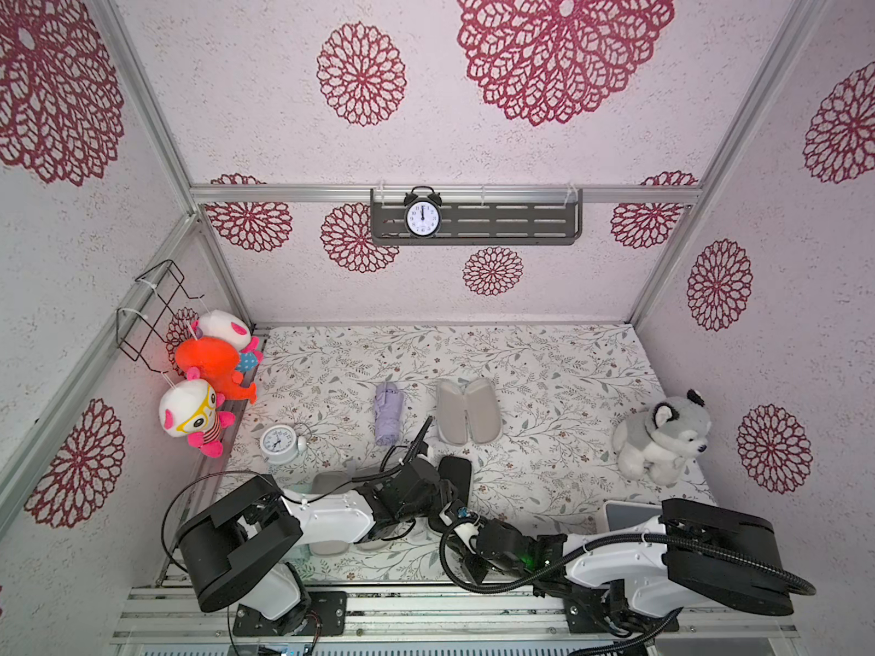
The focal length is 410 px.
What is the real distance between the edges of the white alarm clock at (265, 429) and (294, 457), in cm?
10.1
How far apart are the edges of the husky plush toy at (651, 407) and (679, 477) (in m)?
0.203
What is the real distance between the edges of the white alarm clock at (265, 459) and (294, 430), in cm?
8.9
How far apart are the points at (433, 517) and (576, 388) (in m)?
0.554
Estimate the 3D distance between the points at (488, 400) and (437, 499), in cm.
34.3
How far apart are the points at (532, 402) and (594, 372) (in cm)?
21.1
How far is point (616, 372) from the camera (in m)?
1.129
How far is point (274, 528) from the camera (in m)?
0.453
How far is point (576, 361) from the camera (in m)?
1.161
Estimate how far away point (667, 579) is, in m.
0.450
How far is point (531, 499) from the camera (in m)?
0.902
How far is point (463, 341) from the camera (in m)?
1.202
